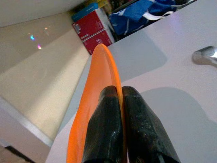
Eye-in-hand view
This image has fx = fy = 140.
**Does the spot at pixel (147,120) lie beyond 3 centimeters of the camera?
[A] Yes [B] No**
[A] Yes

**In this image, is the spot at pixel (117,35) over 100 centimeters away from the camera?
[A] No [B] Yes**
[A] No

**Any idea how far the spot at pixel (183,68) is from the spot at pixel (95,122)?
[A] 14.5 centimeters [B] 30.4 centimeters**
[B] 30.4 centimeters

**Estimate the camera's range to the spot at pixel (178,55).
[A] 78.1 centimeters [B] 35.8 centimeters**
[B] 35.8 centimeters

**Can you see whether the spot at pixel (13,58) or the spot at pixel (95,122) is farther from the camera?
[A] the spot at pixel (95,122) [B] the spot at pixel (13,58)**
[B] the spot at pixel (13,58)

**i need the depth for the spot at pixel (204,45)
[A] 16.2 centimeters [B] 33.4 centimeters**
[B] 33.4 centimeters

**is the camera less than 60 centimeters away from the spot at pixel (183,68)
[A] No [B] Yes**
[B] Yes

